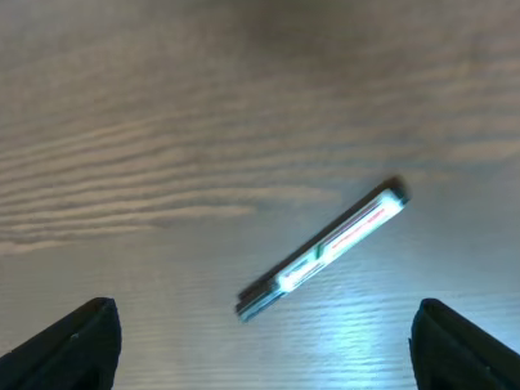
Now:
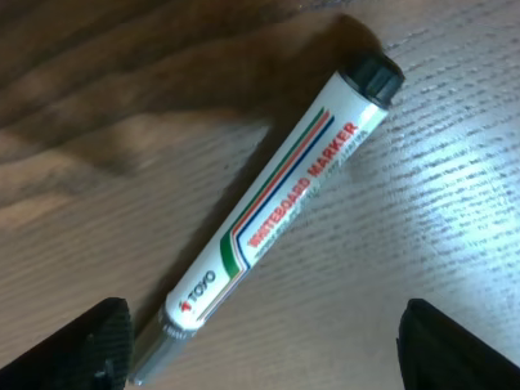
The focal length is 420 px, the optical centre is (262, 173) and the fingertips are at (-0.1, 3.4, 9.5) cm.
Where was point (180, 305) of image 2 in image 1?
[285, 274]
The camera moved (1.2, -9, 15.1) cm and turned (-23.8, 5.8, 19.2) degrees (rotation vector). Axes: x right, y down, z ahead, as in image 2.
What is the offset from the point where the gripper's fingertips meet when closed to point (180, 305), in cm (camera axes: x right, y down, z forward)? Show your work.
In image 1: (285, 274)
Lens distortion: small
Without the rotation = (285, 274) rotated by (23.8, -5.8, -19.2) degrees = (245, 94)
Shift in y = 94 − 305 = -211 px
Pixels from centre = 94 − 173 = -79 px
Depth = (focal length × move down − pixels from centre × move ahead) ÷ shift = (420 × (-9) − (-79) × 15.1) ÷ (-211) = (-3780 − (-1192.9)) ÷ (-211) = -2587.1 ÷ (-211) = 12.3 cm
Right of the camera = (x − centre x) × depth ÷ focal length = (180 − 262) × 12.3 ÷ 420 = -2.4 cm
Down from the camera = (y − centre y) × depth ÷ focal length = (305 − 173) × 12.3 ÷ 420 = 3.9 cm
From the fingertips = (right, down, depth) − fingertips = (-2.4, 3.9, 12.3) − (-0.1, 3.4, 9.5) = (-2.3, 0.5, 2.8) cm
Would closing now pinch that exact spot? no
